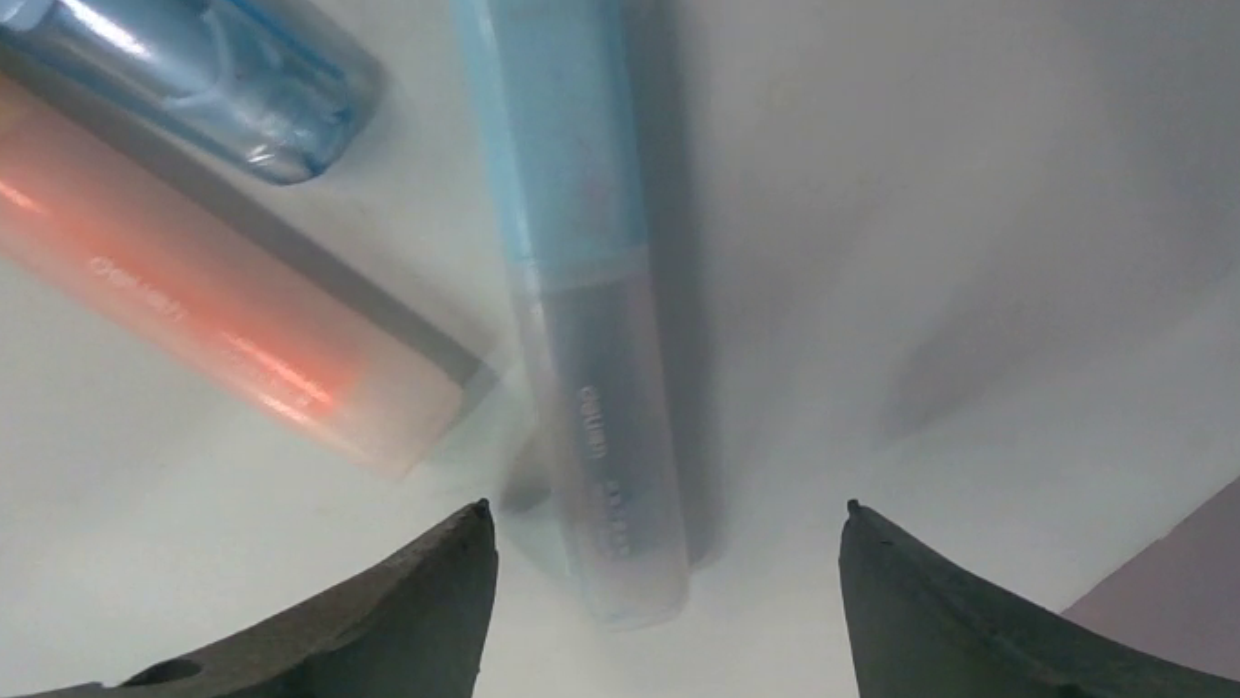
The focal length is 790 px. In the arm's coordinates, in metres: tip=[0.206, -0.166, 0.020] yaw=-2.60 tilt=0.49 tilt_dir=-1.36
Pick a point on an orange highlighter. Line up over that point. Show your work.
Orange highlighter: pixel (11, 175)
Spot straight below the gripper: (664, 517)
Offset right in the image ≈ -0.090 m
Offset up in the image ≈ 0.065 m
Image right, in the arm's axes = (cos(yaw), sin(yaw)) = (cos(-2.60), sin(-2.60)) = (-0.857, -0.516)
Image up, in the arm's axes = (-sin(yaw), cos(yaw)) = (0.516, -0.857)
Move = offset right * image right + offset up * image up = -0.090 * (-0.857, -0.516) + 0.065 * (0.516, -0.857) = (0.111, -0.009) m
Target = tip + move = (0.206, -0.166) + (0.111, -0.009) = (0.317, -0.175) m
Length of the move = sqrt(0.111^2 + (-0.009)^2) = 0.111 m
Already lined up (within 0.02 m)? 0.111 >= 0.02, so no
